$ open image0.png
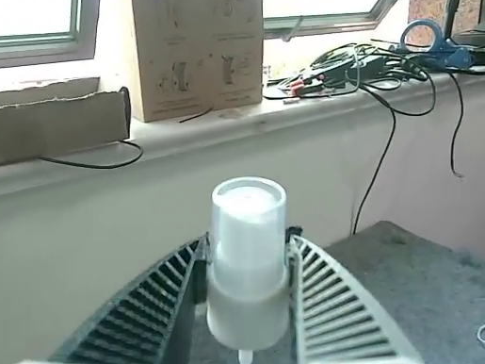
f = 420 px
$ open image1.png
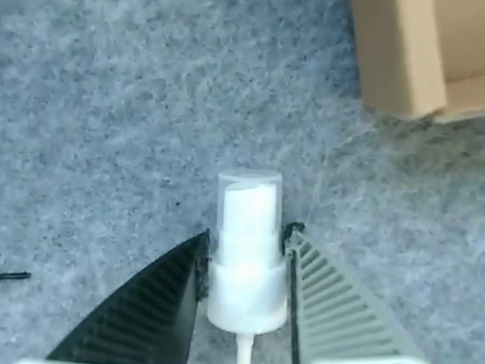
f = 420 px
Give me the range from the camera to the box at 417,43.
about 6.8 cm
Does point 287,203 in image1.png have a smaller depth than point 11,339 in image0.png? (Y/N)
Y
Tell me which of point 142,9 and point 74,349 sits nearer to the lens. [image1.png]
point 74,349
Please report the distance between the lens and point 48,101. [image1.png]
about 11.9 cm
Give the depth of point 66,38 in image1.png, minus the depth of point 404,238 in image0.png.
-65.2 cm
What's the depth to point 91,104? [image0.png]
about 40.4 cm
